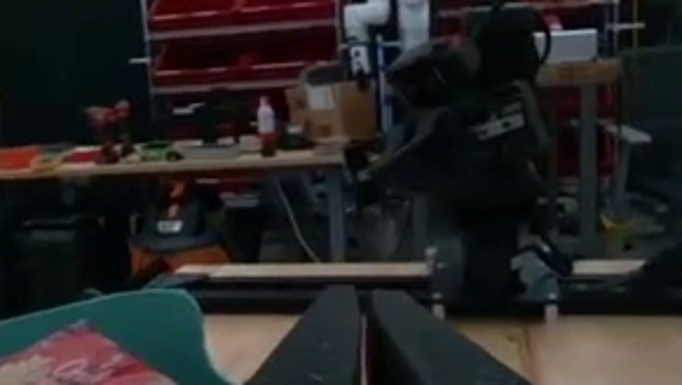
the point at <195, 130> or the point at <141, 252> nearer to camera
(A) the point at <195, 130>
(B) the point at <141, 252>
B

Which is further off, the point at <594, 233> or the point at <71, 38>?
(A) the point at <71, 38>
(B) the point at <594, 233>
A

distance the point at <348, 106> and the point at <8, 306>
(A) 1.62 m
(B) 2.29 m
A

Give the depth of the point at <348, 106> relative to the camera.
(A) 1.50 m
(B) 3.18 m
B

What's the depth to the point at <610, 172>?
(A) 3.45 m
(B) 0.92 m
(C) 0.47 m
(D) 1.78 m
A

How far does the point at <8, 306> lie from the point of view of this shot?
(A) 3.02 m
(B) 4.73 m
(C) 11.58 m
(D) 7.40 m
A

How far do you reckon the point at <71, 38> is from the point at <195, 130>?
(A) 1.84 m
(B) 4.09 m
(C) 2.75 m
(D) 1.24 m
D

